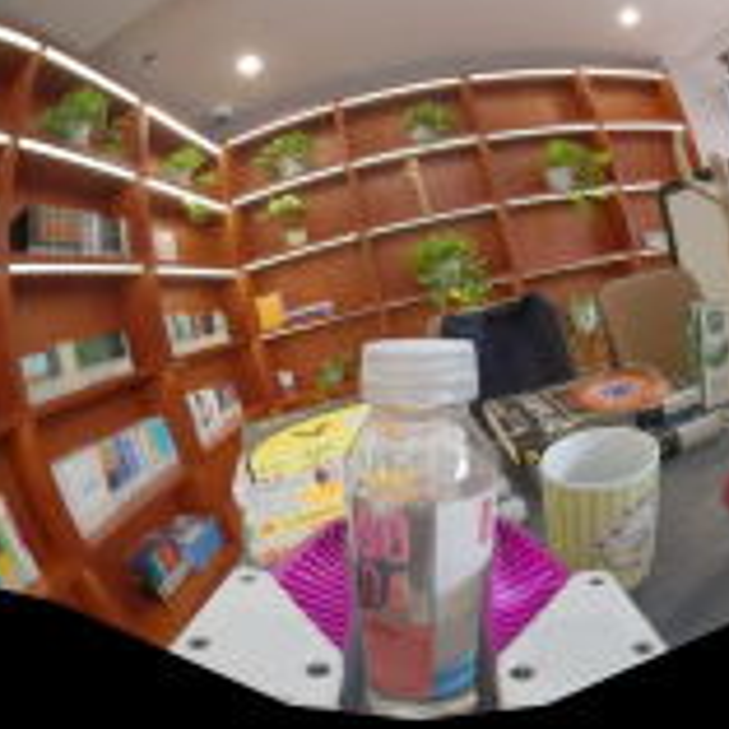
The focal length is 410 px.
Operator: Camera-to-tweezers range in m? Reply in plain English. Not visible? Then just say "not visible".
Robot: not visible
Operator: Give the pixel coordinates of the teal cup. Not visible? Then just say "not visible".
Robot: not visible
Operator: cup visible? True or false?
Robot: True
